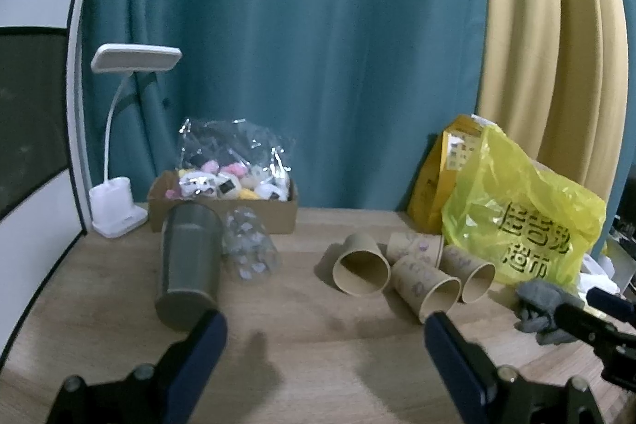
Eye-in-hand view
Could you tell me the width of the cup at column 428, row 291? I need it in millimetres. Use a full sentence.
From the image, the width of the cup at column 428, row 291 is estimated at 60 mm.
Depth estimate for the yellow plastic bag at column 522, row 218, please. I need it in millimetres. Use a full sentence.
From where the picture was taken, the yellow plastic bag at column 522, row 218 is about 432 mm away.
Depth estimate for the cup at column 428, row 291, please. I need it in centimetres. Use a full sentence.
Relative to the camera, the cup at column 428, row 291 sits at a depth of 31.9 cm.
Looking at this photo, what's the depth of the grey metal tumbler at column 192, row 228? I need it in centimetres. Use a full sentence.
The estimated depth of the grey metal tumbler at column 192, row 228 from the camera is 31.6 cm.
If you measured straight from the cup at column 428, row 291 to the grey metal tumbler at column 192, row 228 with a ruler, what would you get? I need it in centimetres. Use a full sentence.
The vector from the cup at column 428, row 291 to the grey metal tumbler at column 192, row 228 has a length of 29.3 cm.
